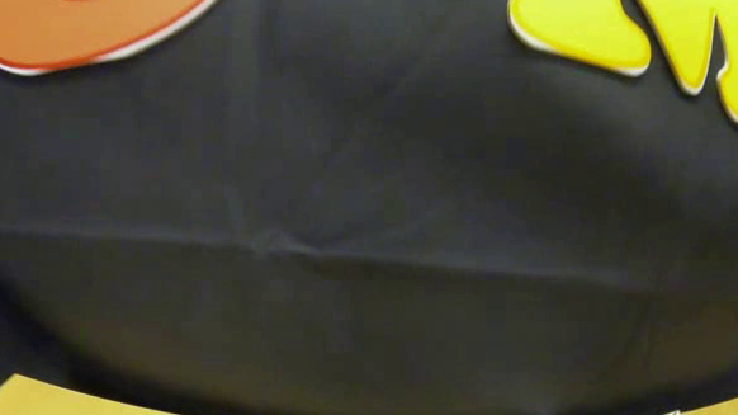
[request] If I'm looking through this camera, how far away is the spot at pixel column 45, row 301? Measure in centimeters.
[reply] around 27.4 centimetres
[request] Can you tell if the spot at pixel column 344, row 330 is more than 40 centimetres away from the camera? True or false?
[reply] false
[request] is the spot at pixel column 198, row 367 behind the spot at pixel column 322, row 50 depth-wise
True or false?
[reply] true
